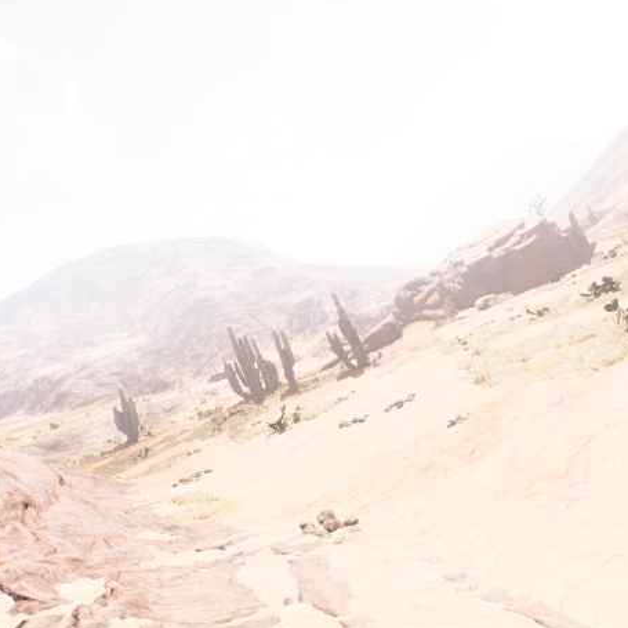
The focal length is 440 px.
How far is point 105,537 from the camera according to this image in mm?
3432

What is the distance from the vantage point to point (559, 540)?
2.83m

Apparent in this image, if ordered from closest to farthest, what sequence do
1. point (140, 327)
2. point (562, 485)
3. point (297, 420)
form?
point (562, 485), point (297, 420), point (140, 327)

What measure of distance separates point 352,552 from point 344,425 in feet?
21.5

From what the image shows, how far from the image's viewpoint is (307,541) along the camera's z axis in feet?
11.6

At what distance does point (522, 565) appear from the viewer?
8.62 ft

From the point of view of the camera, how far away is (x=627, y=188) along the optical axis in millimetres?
62421

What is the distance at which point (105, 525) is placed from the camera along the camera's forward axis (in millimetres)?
3775

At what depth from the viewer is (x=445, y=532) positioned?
3.39 meters

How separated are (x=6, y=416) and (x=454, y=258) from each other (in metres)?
63.4

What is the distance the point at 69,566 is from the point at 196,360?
63031mm

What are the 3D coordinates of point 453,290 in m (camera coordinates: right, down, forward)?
(9.18, -1.58, 28.70)

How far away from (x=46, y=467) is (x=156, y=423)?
38125 millimetres

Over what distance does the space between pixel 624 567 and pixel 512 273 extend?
89.3ft

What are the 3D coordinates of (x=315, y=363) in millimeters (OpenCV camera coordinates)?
(190, 4541, 41745)

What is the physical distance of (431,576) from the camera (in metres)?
2.58

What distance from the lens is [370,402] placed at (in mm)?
11225

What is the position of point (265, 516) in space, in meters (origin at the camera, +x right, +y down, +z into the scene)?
(-0.59, 2.50, 5.71)

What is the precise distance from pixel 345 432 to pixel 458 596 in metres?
6.71

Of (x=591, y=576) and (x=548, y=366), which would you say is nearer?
(x=591, y=576)

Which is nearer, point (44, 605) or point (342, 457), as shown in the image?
point (44, 605)

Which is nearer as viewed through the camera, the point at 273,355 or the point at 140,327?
the point at 273,355

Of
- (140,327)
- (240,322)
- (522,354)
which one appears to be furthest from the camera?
(140,327)
